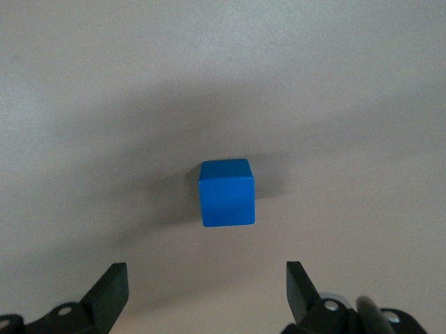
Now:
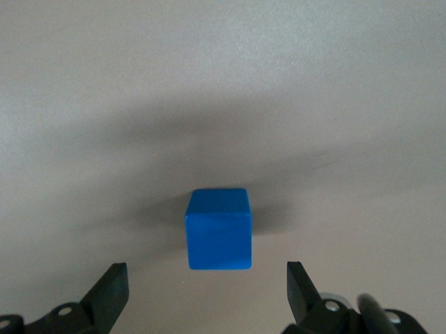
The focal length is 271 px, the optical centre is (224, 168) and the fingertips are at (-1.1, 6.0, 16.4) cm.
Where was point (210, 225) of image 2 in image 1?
[220, 188]
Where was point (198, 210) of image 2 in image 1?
[209, 176]
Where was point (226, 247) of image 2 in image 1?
[234, 206]
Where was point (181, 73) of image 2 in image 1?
[188, 60]
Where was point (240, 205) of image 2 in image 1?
[244, 171]
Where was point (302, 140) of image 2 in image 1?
[294, 115]
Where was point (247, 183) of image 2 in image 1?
[248, 154]
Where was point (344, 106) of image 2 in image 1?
[329, 84]
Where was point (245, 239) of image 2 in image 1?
[249, 198]
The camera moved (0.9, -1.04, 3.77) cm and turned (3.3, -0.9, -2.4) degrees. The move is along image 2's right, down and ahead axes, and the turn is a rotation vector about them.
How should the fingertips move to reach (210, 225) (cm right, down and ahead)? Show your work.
Same point in image 1: (220, 188)
Lens distortion: small
With the camera's turn undone = (220, 188) rotated by (-3.3, 0.9, 2.4) degrees = (223, 204)
Shift in y = 204 - 225 = -21 px
Pixels from centre = 204 - 168 = 36 px
Depth = (focal length * move down - pixels from centre * move ahead) / shift = (271 * (-1.04) - 36 * 3.77) / (-21) = (-281.84 - 135.72) / (-21) = -417.56 / (-21) = 19.9 cm
Right of the camera = (x - centre x) * depth / focal length = (210 - 224) * 19.9 / 271 = -1.0 cm
Down from the camera = (y - centre y) * depth / focal length = (225 - 168) * 19.9 / 271 = 4.2 cm
From the fingertips = (right, down, depth) - fingertips = (-1.0, 4.2, 19.9) - (-1.1, 6.0, 16.4) = (0.1, -1.8, 3.5) cm
Between the fingers? no
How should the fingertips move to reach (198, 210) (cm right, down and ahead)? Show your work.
Same point in image 1: (209, 176)
Lens distortion: small
With the camera's turn undone = (209, 176) rotated by (-3.3, 0.9, 2.4) degrees = (213, 191)
Shift in y = 191 - 210 = -19 px
Pixels from centre = 191 - 168 = 23 px
Depth = (focal length * move down - pixels from centre * move ahead) / shift = (271 * (-1.04) - 23 * 3.77) / (-19) = (-281.84 - 86.71) / (-19) = -368.55 / (-19) = 19.4 cm
Right of the camera = (x - centre x) * depth / focal length = (198 - 224) * 19.4 / 271 = -1.9 cm
Down from the camera = (y - centre y) * depth / focal length = (210 - 168) * 19.4 / 271 = 3.0 cm
From the fingertips = (right, down, depth) - fingertips = (-1.9, 3.0, 19.4) - (-1.1, 6.0, 16.4) = (-0.8, -3.0, 3.0) cm
Between the fingers? no
